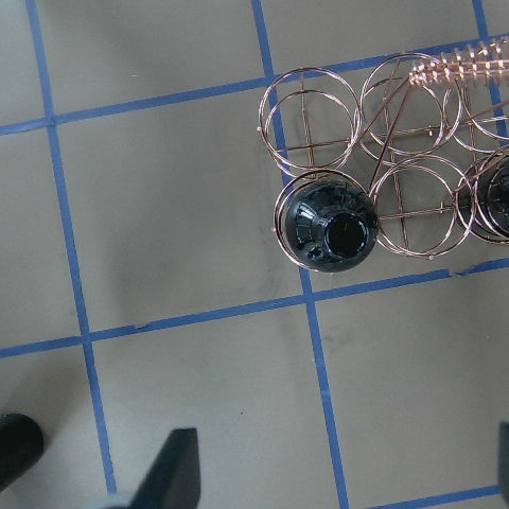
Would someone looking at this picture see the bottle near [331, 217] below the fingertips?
no
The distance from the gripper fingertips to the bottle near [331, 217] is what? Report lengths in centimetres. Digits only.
14.1
